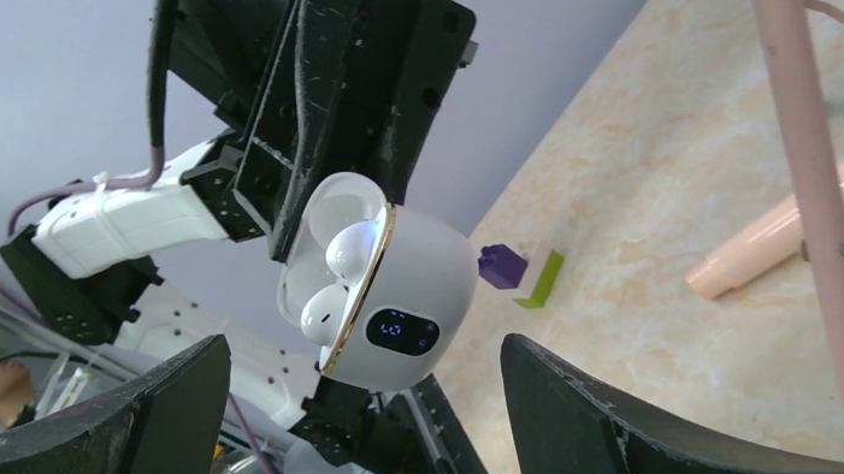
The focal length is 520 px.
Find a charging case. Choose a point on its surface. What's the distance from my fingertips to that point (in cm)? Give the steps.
Where the fingertips would meet: at (365, 345), depth ≈ 14.9 cm
Charging case: at (381, 270), depth ≈ 12.5 cm
Ahead = object depth − fingertip depth = 12.5 − 14.9 = -2.4 cm
Right of the fingertips ≈ 0.4 cm
Down from the fingertips ≈ -2.1 cm
Straight-line distance = √(ahead² + right² + down²) = √((-2.4)² + 0.4² + (-2.1)²) = 3.2 cm
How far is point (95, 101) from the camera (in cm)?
72.5
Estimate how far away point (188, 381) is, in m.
0.115
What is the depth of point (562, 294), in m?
0.540
